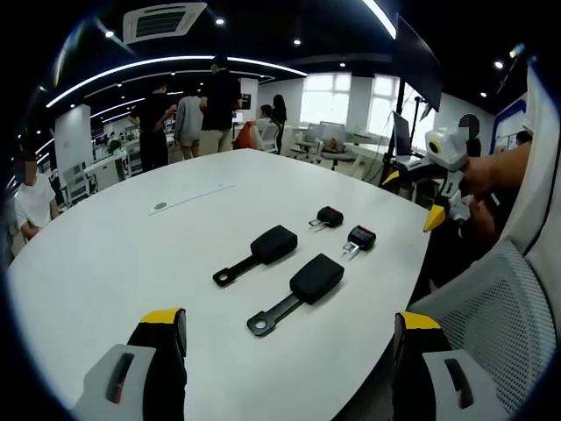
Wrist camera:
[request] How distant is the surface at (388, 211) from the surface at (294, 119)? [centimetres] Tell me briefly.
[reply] Around 543.0 cm.
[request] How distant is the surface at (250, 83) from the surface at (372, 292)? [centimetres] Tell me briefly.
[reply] Around 679.7 cm.
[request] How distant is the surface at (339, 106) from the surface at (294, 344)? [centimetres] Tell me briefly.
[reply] Around 517.1 cm.
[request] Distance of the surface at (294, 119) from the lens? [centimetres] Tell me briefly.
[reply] Depth: 495.8 cm.
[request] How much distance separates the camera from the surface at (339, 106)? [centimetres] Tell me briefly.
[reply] 401.6 cm or so.
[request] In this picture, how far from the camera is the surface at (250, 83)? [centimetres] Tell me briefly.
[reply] 485.2 cm, roughly.
